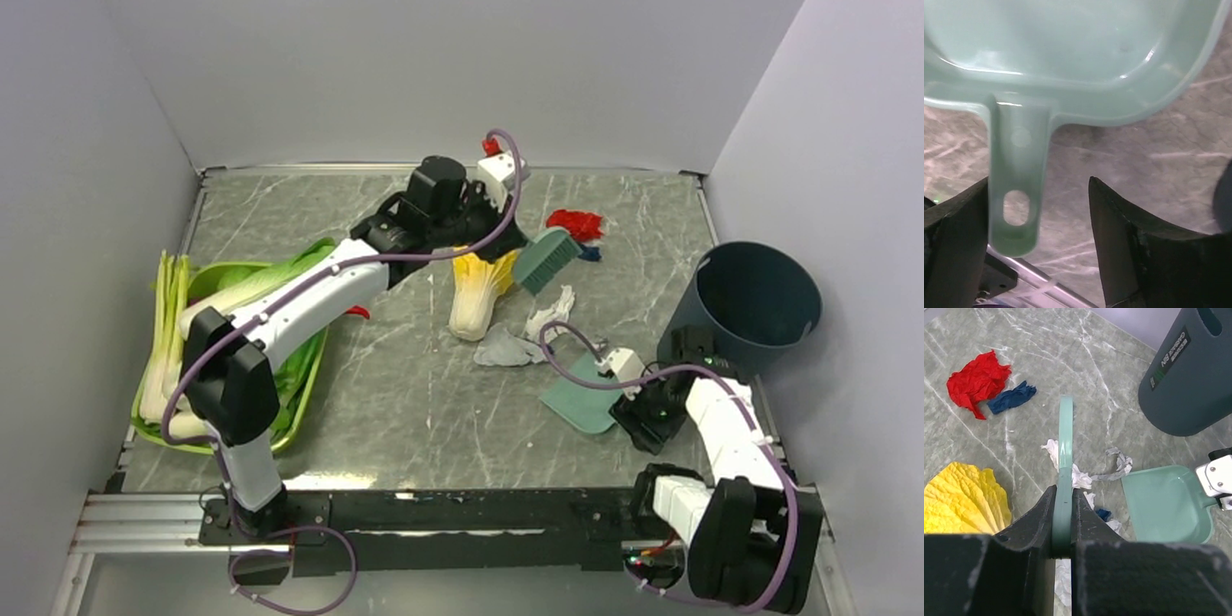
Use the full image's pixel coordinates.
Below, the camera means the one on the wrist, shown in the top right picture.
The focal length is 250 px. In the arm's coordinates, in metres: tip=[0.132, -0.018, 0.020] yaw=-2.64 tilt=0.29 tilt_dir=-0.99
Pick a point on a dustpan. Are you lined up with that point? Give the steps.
Dustpan: at (1051, 58)
Spot straight below the gripper: (1041, 183)
Offset right in the image ≈ 0.006 m
Offset up in the image ≈ 0.069 m
Image right, in the arm's axes = (cos(yaw), sin(yaw)) = (cos(-2.64), sin(-2.64)) = (-0.877, -0.481)
Image up, in the arm's axes = (-sin(yaw), cos(yaw)) = (0.481, -0.877)
Move = offset right · image right + offset up · image up = 0.006 · (-0.877, -0.481) + 0.069 · (0.481, -0.877) = (0.028, -0.063) m
Goal = tip + move = (0.132, -0.018) + (0.028, -0.063) = (0.160, -0.081) m
Distance to move = √(0.028² + (-0.063)²) = 0.069 m
Lined up (within 0.02 m)? 0.069 ≥ 0.02, so no
